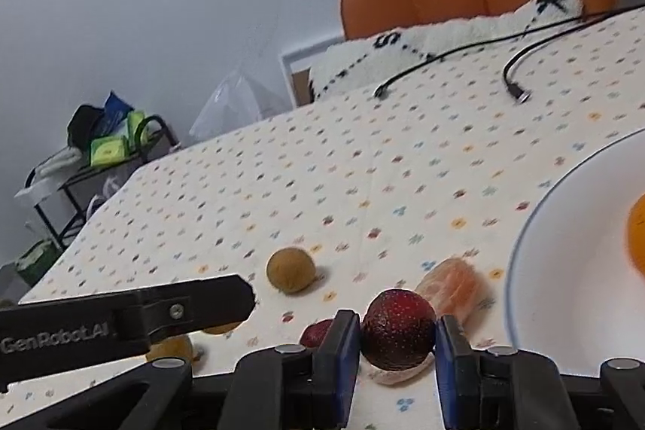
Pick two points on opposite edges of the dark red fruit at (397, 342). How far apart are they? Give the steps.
True size ≈ 2.1 cm
Endpoints: (396, 372), (400, 289)
Size in the image = √((400 − 396)² + (372 − 289)²) = 83 px
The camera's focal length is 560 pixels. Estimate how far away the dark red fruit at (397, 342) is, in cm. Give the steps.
Distance from the camera = focal length × true size ÷ size in the image = 560 × 2.1 ÷ 83 = 14.2 cm
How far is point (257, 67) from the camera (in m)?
1.797
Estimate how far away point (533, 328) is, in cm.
18.6
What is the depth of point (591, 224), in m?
0.234
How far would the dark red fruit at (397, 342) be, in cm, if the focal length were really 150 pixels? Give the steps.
Distance from the camera = focal length × true size ÷ size in the image = 150 × 2.1 ÷ 83 = 3.8 cm
